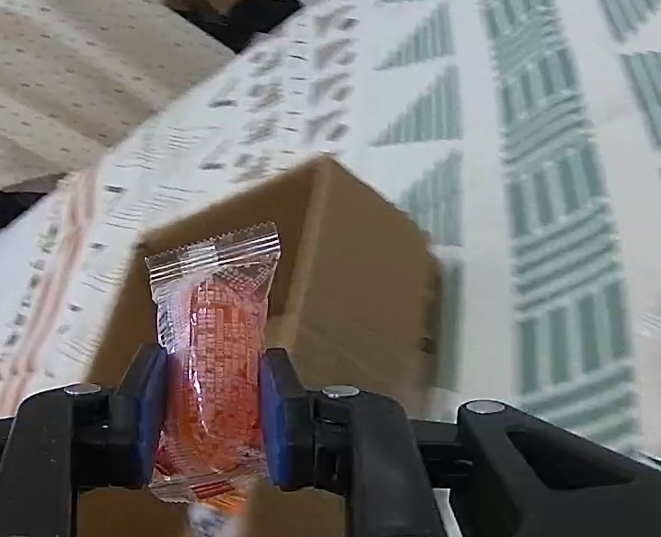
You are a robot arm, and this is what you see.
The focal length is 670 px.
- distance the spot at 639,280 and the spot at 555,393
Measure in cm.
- 6 centimetres.
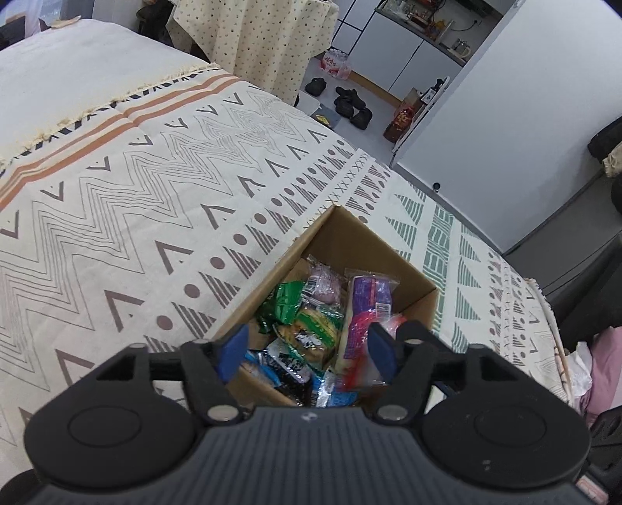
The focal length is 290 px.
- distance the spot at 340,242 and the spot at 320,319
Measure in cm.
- 10 centimetres.
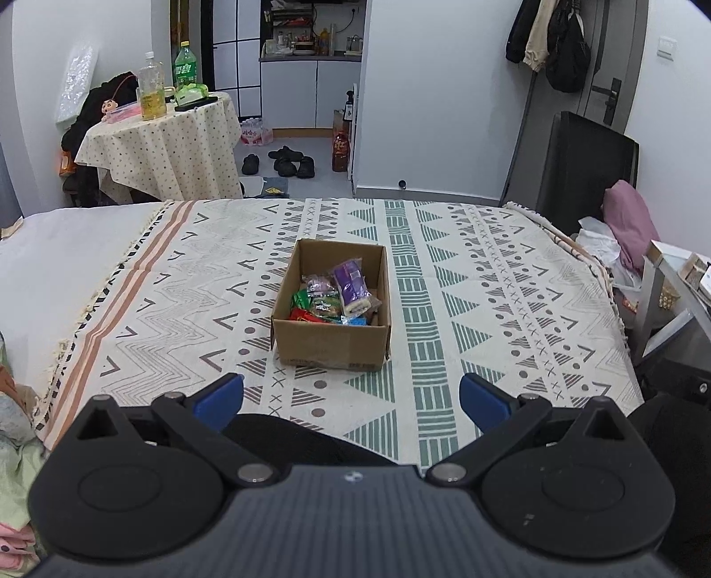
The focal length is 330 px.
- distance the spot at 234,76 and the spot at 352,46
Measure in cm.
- 119 centimetres.
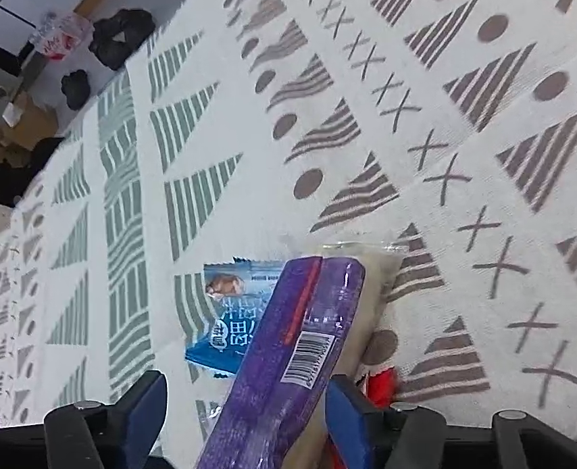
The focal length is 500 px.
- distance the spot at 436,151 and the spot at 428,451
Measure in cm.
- 16 centimetres.
